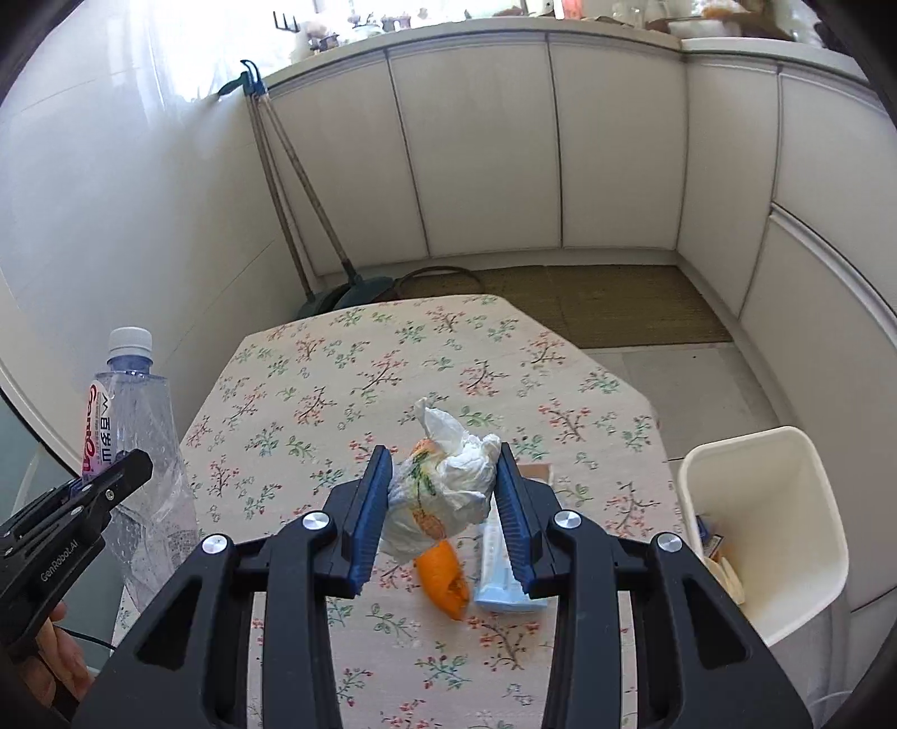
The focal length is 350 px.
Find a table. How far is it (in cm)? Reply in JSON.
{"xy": [337, 382], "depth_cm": 41.7}
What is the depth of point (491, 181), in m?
0.832
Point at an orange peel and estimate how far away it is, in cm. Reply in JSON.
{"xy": [443, 578], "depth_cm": 22.0}
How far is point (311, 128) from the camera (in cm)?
72.6
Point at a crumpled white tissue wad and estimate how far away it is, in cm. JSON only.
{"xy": [449, 488], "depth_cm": 10.6}
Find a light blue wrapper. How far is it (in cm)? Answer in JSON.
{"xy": [499, 578], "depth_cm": 21.5}
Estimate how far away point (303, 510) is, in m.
0.307
